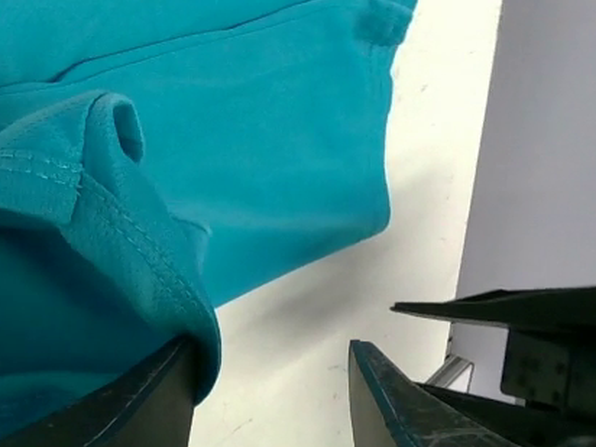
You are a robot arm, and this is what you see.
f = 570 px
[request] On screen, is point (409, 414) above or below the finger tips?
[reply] below
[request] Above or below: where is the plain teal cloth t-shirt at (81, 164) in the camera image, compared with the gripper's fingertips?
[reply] above
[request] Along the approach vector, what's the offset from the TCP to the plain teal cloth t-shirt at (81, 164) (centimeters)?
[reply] 3.1
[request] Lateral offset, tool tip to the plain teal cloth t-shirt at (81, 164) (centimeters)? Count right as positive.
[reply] -4.7
